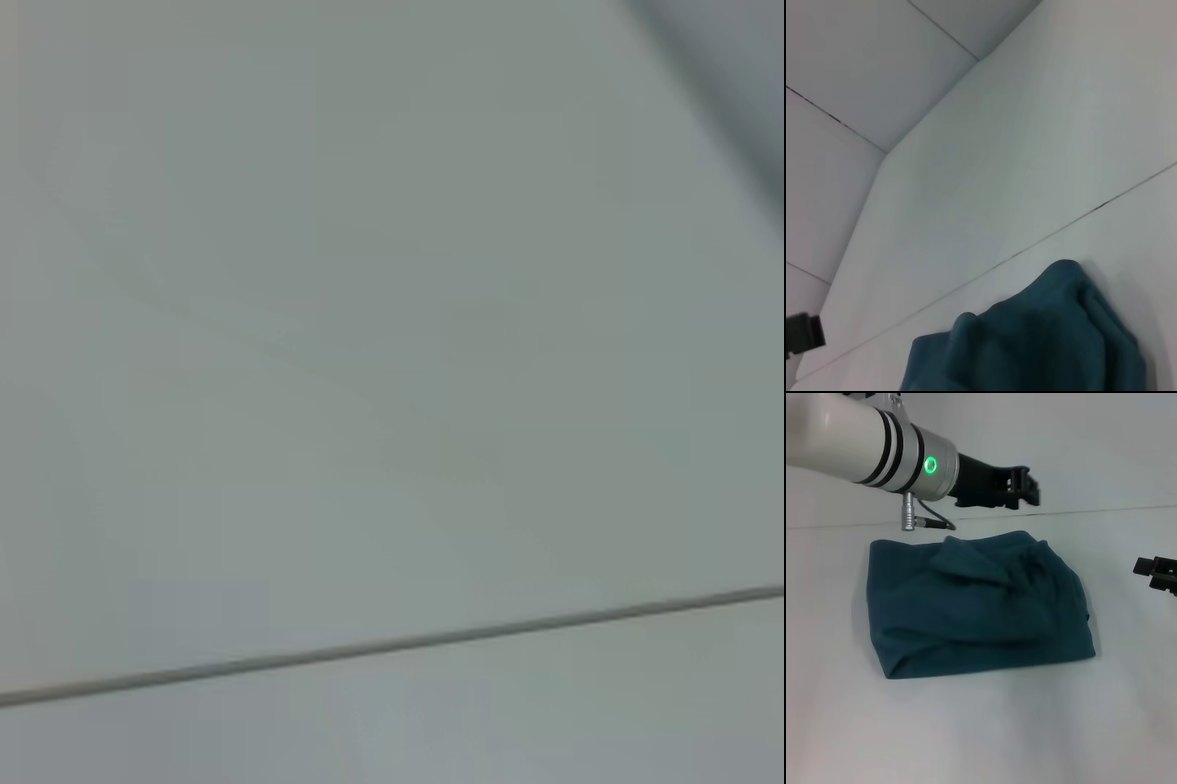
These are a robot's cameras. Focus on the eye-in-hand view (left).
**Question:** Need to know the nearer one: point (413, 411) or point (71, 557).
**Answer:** Point (71, 557) is closer to the camera.

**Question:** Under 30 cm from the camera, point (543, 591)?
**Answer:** No

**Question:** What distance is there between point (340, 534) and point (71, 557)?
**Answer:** ~9.0 cm

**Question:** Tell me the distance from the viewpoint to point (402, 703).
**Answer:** Its depth is about 47.3 cm.

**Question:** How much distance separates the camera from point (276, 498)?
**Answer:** It's about 50.1 cm away.

